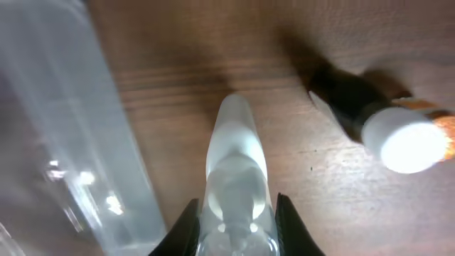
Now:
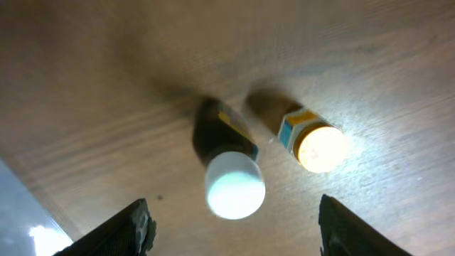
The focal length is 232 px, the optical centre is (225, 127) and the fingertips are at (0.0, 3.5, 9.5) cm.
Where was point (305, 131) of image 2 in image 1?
[436, 114]
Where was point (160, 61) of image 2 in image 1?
[295, 10]
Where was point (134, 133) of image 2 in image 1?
[242, 79]
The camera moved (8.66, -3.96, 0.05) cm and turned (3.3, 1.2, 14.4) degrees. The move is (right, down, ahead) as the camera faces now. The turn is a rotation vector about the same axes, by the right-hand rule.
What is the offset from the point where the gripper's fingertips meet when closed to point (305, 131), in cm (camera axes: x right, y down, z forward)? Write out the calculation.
In image 1: (436, 114)
Lens distortion: small
Corrected for the turn = (436, 114) rotated by (-3.3, -1.2, -14.4) degrees = (418, 77)
Shift in x = 418 − 305 = 113 px
Pixels from centre = 418 − 225 = 193 px
Depth = (focal length × move right − pixels from centre × move ahead) ÷ shift = (232 × 8.66 − 193 × 0.05) ÷ 113 = (2009.12 − 9.65) ÷ 113 = 1999.47 ÷ 113 = 17.7 cm
Right of the camera = (x − centre x) × depth ÷ focal length = (305 − 225) × 17.7 ÷ 232 = 6.1 cm
Down from the camera = (y − centre y) × depth ÷ focal length = (131 − 127) × 17.7 ÷ 232 = 0.3 cm
Offset = (right, down, depth) − fingertips = (6.1, 0.3, 17.7) − (0.0, 3.5, 9.5) = (6.1, -3.2, 8.2) cm
Would the fingertips close on that exact spot? no
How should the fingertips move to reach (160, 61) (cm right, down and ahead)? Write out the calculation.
In image 1: (295, 10)
Lens distortion: small
Corrected for the turn = (295, 10) rotated by (-3.3, -1.2, -14.4) degrees = (259, 14)
Shift in x = 259 − 160 = 99 px
Pixels from centre = 259 − 225 = 34 px
Depth = (focal length × move right − pixels from centre × move ahead) ÷ shift = (232 × 8.66 − 34 × 0.05) ÷ 99 = (2009.12 − 1.7) ÷ 99 = 2007.42 ÷ 99 = 20.3 cm
Right of the camera = (x − centre x) × depth ÷ focal length = (160 − 225) × 20.3 ÷ 232 = -5.7 cm
Down from the camera = (y − centre y) × depth ÷ focal length = (61 − 127) × 20.3 ÷ 232 = -5.8 cm
Offset = (right, down, depth) − fingertips = (-5.7, -5.8, 20.3) − (0.0, 3.5, 9.5) = (-5.7, -9.3, 10.8) cm
Would the fingertips close on that exact spot? no
